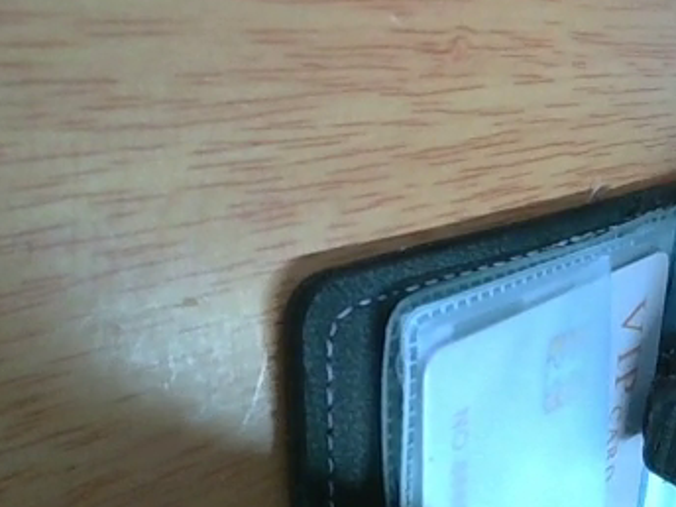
Am I right that pixel x=348, y=429 is closer to the camera than pixel x=645, y=242, or not? Write 1 for yes and 0 for no. Answer: 1
Say the depth of pixel x=111, y=52. In centimeters, please. Answer: approximately 6.4 cm
Can you tell how far pixel x=637, y=203 is from the camera? In centimeters, please. Answer: approximately 11.5 cm
what is distance of pixel x=629, y=348 to the camera
In centimeters, please. Answer: approximately 11.6 cm
What's the z-distance of pixel x=73, y=417 from the camera? In centimeters, please. Answer: approximately 6.9 cm
Tell me the distance from the viewpoint to pixel x=390, y=313. In centimeters, please. Answer: approximately 8.5 cm
What distance is there between pixel x=637, y=203 and pixel x=645, y=242? In centimeters, please. Answer: approximately 0.6 cm
